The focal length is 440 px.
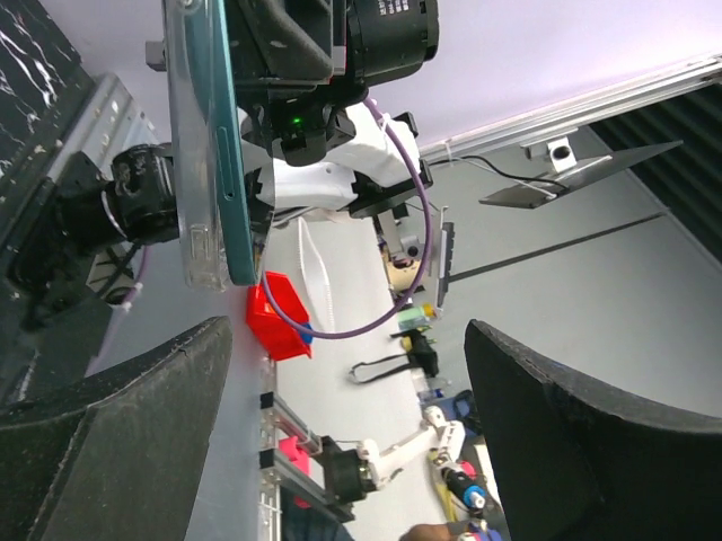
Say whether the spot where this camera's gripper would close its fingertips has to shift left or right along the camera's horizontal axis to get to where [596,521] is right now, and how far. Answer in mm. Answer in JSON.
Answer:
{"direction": "right", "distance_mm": 42}

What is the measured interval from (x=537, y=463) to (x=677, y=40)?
865 millimetres

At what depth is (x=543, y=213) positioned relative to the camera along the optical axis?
306.5cm

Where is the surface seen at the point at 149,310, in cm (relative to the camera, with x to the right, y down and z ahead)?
(-25.5, 4.6, 55.2)

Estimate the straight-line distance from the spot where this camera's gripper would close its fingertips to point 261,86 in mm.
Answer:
103

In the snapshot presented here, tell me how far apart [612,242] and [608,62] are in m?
2.467

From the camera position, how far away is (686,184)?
2723mm

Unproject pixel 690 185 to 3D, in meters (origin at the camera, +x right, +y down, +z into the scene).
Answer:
(2.082, -0.547, 2.686)

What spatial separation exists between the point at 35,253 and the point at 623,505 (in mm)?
473

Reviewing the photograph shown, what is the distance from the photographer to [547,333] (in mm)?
2567

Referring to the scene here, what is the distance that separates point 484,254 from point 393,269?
627 millimetres

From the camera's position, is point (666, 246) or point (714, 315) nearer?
point (714, 315)

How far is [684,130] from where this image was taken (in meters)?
2.612

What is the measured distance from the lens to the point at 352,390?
2431 mm

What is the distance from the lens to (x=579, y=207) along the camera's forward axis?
3024 millimetres

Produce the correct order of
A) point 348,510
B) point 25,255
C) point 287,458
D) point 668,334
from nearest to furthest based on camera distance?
point 25,255, point 287,458, point 348,510, point 668,334

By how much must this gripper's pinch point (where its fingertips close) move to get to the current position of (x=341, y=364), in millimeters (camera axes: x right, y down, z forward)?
(-64, 501, 2392)

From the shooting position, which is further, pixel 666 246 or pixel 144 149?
pixel 666 246

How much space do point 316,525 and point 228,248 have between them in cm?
101.4

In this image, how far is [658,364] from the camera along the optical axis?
2329 millimetres

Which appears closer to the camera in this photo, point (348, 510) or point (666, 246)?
point (348, 510)

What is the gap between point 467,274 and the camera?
292.0 cm

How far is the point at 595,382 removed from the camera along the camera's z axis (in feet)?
0.296

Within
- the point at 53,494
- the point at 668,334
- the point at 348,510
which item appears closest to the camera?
the point at 53,494

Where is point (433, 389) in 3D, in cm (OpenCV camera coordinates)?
(45.4, 64.7, 247.8)

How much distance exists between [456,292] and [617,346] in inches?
37.61

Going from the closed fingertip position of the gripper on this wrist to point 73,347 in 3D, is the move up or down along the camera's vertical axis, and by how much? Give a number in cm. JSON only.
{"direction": "down", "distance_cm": 5.2}
